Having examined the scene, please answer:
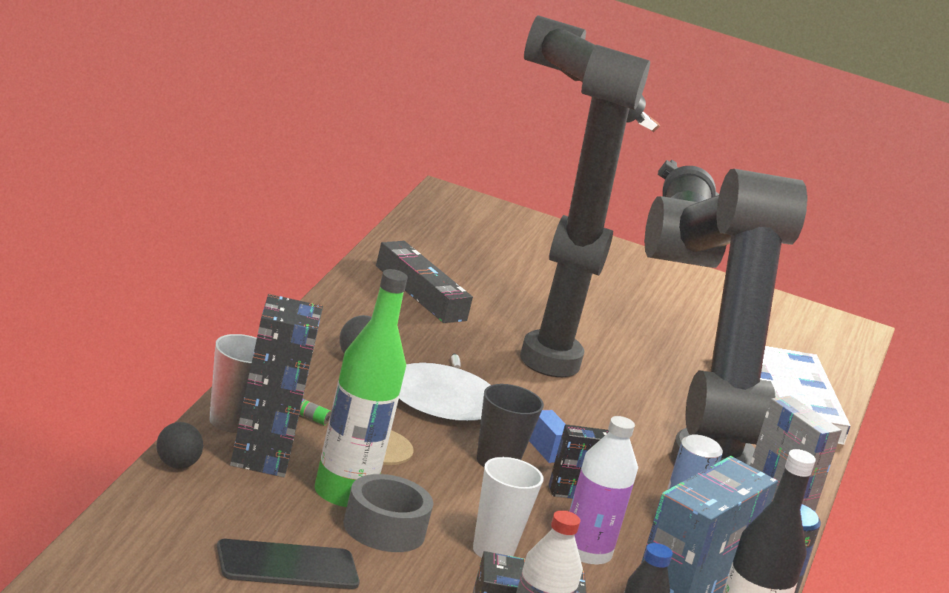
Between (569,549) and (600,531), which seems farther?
(600,531)

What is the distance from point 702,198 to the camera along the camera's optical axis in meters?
3.40

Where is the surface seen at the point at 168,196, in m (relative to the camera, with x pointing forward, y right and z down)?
(5.416, -0.697, -0.227)

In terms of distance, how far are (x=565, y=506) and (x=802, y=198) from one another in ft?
1.72

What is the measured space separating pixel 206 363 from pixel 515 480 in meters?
1.92

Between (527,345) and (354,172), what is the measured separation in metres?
2.49

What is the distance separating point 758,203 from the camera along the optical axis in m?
3.14

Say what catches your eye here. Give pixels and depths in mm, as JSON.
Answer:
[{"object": "box", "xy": [276, 385], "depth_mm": 2888}, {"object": "plate", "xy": [443, 391], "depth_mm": 3242}]

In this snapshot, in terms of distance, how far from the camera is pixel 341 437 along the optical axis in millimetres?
2876

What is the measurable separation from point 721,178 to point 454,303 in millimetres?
3008

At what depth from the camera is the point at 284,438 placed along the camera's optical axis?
291.7cm

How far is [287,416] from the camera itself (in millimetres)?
2905

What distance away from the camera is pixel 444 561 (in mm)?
2845

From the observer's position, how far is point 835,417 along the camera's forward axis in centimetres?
338.5

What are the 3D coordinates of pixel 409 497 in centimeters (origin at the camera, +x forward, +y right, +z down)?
(289.6, -7.9, 24.4)

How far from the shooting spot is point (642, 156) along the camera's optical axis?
6.37 meters

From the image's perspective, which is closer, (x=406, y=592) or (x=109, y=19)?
(x=406, y=592)
